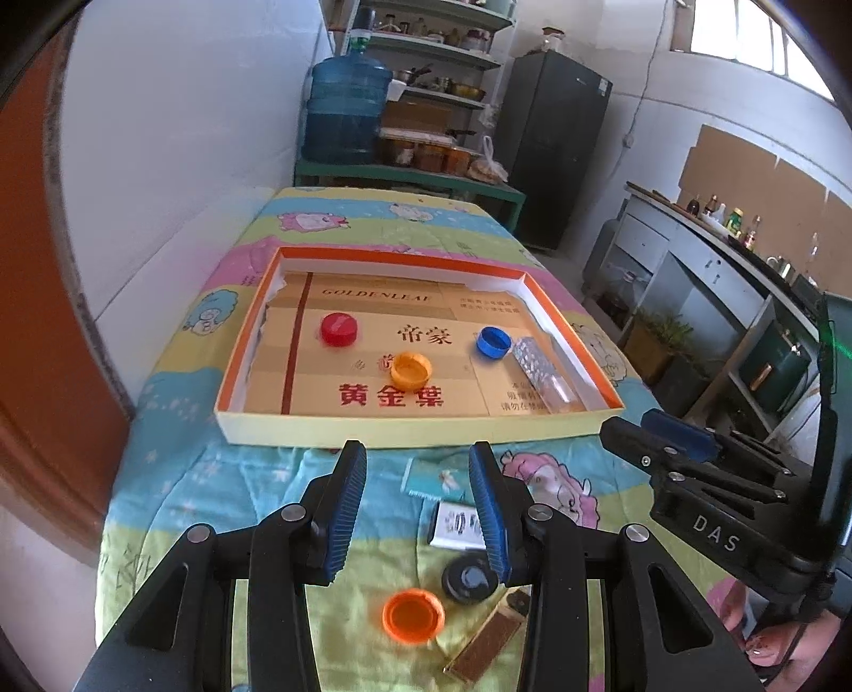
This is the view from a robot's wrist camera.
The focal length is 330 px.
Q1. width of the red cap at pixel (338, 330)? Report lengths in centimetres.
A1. 2.9

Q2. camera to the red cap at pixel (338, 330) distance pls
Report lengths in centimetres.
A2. 25.7

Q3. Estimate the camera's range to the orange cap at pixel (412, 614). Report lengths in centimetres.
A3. 13.2

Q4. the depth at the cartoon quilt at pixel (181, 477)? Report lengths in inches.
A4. 6.1

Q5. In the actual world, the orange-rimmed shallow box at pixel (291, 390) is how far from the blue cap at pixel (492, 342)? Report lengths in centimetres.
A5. 18.3

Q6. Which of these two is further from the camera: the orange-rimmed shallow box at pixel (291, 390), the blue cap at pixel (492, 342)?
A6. blue cap

